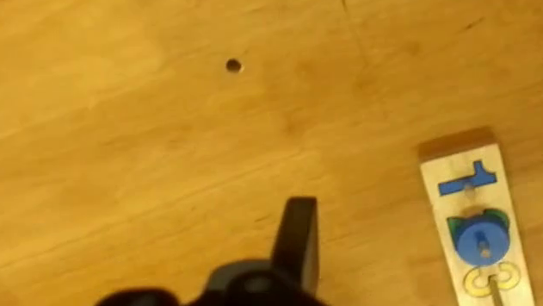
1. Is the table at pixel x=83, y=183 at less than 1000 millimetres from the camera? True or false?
true
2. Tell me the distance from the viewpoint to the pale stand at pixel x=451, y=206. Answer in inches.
That's 16.5 inches.
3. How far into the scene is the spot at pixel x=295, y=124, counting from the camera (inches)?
It's 16.5 inches away.
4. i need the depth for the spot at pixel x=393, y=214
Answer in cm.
The camera is 43.6 centimetres from the spot at pixel x=393, y=214.
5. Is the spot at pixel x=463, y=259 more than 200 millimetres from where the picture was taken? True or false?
true
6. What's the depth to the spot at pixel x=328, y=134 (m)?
About 0.419 metres.
